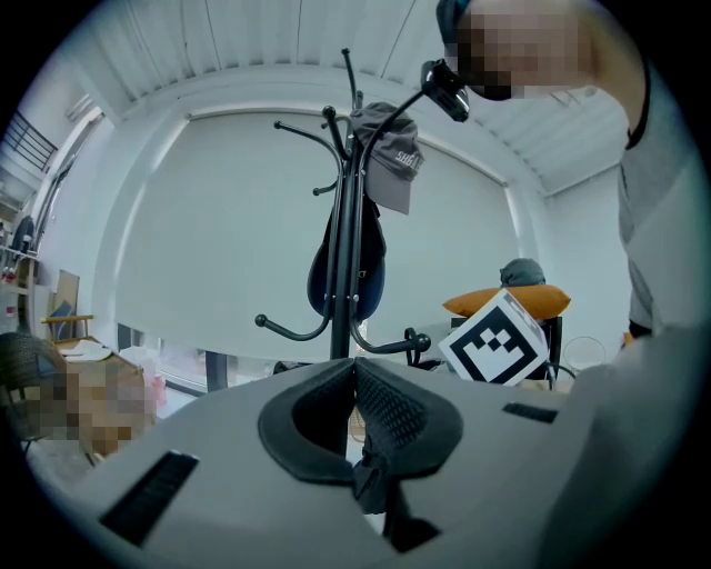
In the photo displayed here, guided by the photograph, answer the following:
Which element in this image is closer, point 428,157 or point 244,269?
point 244,269

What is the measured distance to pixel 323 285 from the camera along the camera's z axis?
0.28m

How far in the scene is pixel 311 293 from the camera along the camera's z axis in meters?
0.28

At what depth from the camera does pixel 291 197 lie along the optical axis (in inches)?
35.04

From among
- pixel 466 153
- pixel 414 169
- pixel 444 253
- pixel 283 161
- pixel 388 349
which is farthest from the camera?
pixel 466 153

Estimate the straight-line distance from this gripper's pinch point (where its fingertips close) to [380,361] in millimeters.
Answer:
14

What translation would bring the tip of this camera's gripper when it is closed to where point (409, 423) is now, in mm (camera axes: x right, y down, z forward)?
(16, 10, -52)

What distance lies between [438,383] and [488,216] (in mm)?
1832

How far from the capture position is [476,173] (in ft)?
4.32

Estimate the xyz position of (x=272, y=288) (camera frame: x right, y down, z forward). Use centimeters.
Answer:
(-41.7, 4.2, 81.4)

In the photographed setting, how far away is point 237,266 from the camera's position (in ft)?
2.56

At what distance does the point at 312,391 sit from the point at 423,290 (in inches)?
41.20

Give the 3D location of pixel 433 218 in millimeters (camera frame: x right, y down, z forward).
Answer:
(578, -447, 1100)

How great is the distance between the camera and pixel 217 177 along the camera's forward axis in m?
0.79

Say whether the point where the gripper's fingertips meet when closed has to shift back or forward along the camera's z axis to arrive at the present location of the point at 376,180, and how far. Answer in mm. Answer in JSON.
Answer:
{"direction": "forward", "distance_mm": 194}

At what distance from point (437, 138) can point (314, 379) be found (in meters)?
1.87

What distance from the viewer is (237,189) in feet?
2.67

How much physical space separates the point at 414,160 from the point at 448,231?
1026mm

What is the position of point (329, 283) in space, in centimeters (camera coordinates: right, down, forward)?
(-3.9, 0.6, 27.0)

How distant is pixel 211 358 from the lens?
0.74 m

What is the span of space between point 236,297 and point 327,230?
0.73 metres

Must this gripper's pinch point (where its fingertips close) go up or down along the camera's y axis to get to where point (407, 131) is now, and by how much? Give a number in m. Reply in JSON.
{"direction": "up", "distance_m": 0.360}

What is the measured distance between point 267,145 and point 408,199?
3.851ft

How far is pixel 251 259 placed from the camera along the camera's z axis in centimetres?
80.3

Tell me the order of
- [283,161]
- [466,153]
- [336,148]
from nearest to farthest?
[336,148] → [283,161] → [466,153]

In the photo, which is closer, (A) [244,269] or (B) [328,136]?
(A) [244,269]

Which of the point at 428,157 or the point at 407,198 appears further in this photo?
the point at 428,157
